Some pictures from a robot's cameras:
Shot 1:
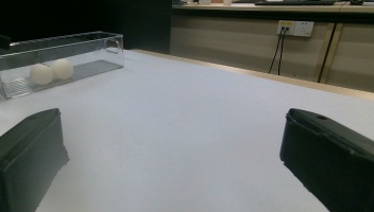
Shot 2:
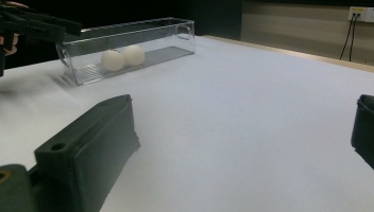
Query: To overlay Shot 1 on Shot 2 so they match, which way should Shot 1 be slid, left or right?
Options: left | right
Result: right
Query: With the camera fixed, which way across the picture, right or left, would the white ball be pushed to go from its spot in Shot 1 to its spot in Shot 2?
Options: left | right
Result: right
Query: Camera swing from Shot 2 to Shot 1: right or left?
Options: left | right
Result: right
